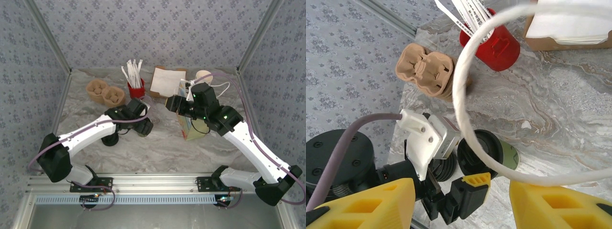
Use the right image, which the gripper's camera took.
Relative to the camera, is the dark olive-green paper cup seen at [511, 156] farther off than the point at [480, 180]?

Yep

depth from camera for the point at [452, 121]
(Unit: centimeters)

53.6 cm.

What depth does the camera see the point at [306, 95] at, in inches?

Somewhere near 22.9 in.

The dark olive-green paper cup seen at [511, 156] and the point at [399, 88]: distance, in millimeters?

Roughly 633 mm in a straight line.

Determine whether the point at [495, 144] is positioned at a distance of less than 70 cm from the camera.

Yep

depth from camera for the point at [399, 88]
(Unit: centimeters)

Somewhere near 82.6 cm.

